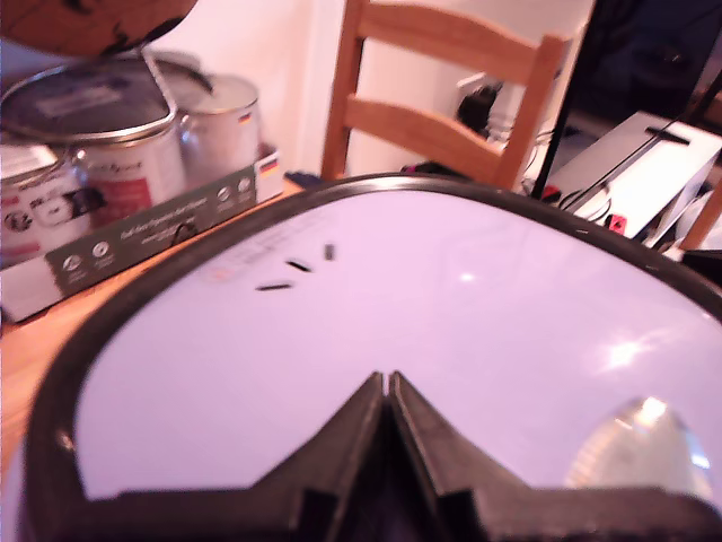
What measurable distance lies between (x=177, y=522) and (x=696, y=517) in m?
0.054

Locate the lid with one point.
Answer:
(451, 305)

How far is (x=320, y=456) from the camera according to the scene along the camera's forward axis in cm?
8.9

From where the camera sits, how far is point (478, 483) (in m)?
0.079

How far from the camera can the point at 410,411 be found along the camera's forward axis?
106 mm

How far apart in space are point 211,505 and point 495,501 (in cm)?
3.1

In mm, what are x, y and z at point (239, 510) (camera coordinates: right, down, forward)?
(-14, 26, 56)

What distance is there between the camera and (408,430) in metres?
0.098

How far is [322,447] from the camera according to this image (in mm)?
92

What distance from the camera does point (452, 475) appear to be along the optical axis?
0.081 m

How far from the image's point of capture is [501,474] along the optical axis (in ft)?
0.269

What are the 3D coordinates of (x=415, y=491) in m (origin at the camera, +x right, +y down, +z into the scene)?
(0.009, 0.040, 0.091)

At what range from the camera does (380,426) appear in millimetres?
113
